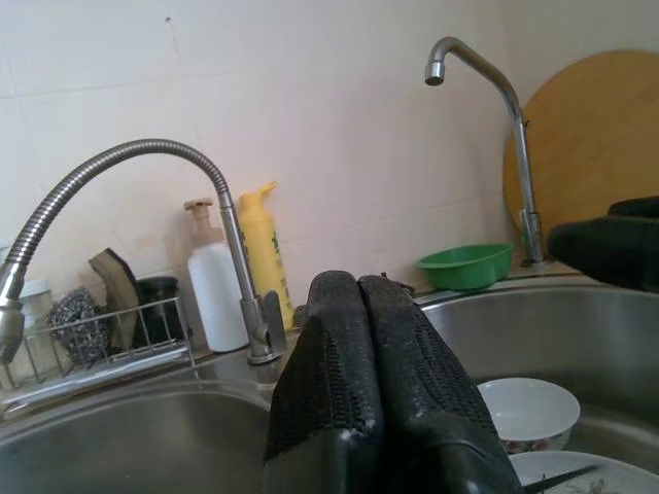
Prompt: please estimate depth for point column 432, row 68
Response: around 487mm

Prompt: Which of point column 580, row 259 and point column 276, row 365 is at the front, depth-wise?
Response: point column 580, row 259

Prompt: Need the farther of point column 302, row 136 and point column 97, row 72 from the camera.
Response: point column 302, row 136

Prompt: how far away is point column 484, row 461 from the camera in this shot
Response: around 58mm

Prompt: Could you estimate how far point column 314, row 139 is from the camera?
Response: around 607mm

